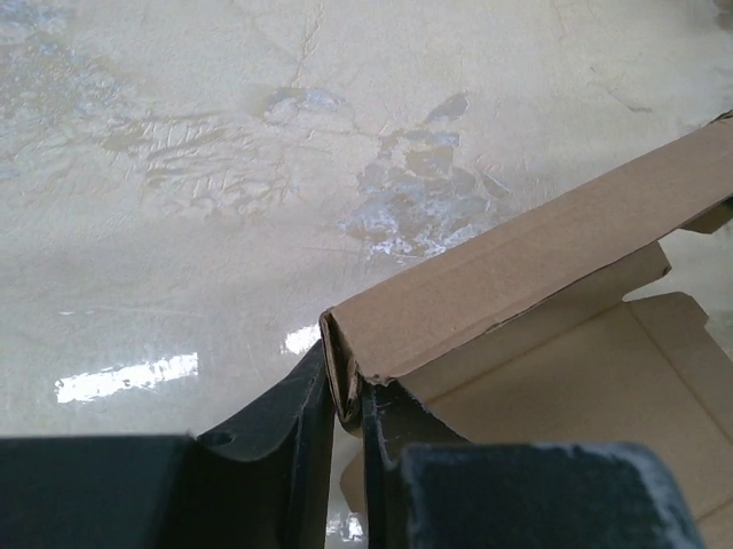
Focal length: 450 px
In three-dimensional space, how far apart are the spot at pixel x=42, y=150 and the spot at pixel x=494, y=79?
The 3D distance between the spot at pixel x=42, y=150 and the spot at pixel x=494, y=79 comes to 9.9 inches.
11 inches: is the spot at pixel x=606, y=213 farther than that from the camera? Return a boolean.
false
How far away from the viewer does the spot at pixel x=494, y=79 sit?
In this image, the depth of the spot at pixel x=494, y=79 is roughly 10.8 inches.
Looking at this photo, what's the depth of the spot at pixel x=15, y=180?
In this image, the depth of the spot at pixel x=15, y=180 is roughly 8.2 inches.
